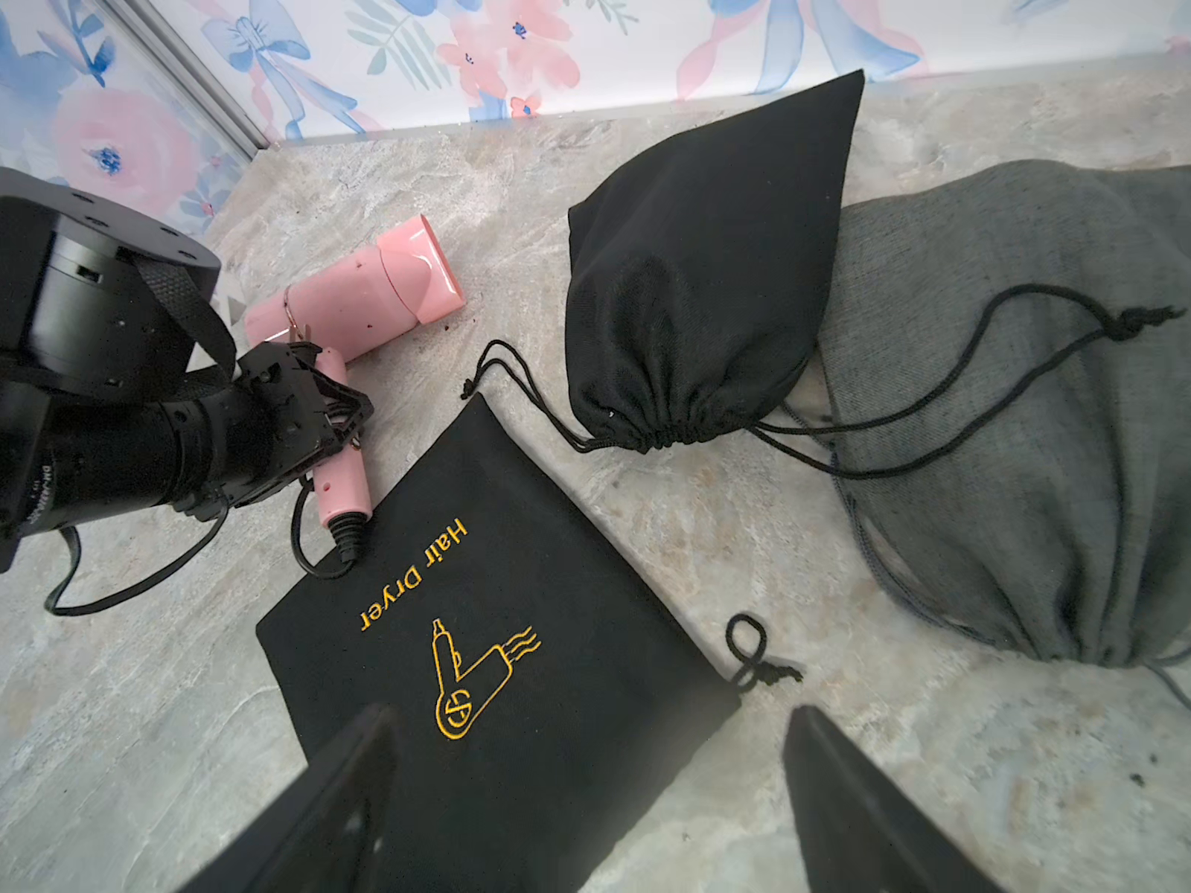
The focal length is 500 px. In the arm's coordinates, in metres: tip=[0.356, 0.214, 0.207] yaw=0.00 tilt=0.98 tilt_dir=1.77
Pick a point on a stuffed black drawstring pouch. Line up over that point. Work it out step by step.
Stuffed black drawstring pouch: at (703, 287)
Spot straight below the gripper: (706, 734)
Offset right in the image ≈ 0.026 m
Offset up in the image ≈ 0.196 m
Image right, in the arm's axes = (cos(yaw), sin(yaw)) = (cos(0.00), sin(0.00)) = (1.000, 0.000)
Image up, in the arm's axes = (-sin(yaw), cos(yaw)) = (0.000, 1.000)
Move = offset right × image right + offset up × image up = 0.026 × (1.000, 0.000) + 0.196 × (0.000, 1.000) = (0.026, 0.196) m
Target = tip + move = (0.356, 0.214) + (0.026, 0.196) = (0.382, 0.410) m
Distance to move = √(0.026² + 0.196²) = 0.198 m
Lined up before moving (within 0.02 m)? 0.198 ≥ 0.02, so no
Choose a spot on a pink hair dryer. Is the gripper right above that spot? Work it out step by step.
Pink hair dryer: at (371, 293)
Spot straight below the gripper: (706, 734)
Offset right in the image ≈ -0.217 m
Offset up in the image ≈ 0.273 m
Image right, in the arm's axes = (cos(yaw), sin(yaw)) = (cos(0.00), sin(0.00)) = (1.000, 0.000)
Image up, in the arm's axes = (-sin(yaw), cos(yaw)) = (0.000, 1.000)
Move = offset right × image right + offset up × image up = -0.217 × (1.000, 0.000) + 0.273 × (0.000, 1.000) = (-0.217, 0.273) m
Target = tip + move = (0.356, 0.214) + (-0.217, 0.273) = (0.139, 0.487) m
Distance to move = √((-0.217)² + 0.273²) = 0.349 m
Lined up (within 0.02 m)? 0.349 ≥ 0.02, so no
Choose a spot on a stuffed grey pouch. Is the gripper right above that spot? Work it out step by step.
Stuffed grey pouch: at (1035, 401)
Spot straight below the gripper: (706, 734)
Offset right in the image ≈ 0.162 m
Offset up in the image ≈ 0.122 m
Image right, in the arm's axes = (cos(yaw), sin(yaw)) = (cos(0.00), sin(0.00)) = (1.000, 0.000)
Image up, in the arm's axes = (-sin(yaw), cos(yaw)) = (0.000, 1.000)
Move = offset right × image right + offset up × image up = 0.162 × (1.000, 0.000) + 0.122 × (0.000, 1.000) = (0.162, 0.122) m
Target = tip + move = (0.356, 0.214) + (0.162, 0.122) = (0.518, 0.336) m
Distance to move = √(0.162² + 0.122²) = 0.203 m
Lined up (within 0.02 m)? 0.203 ≥ 0.02, so no
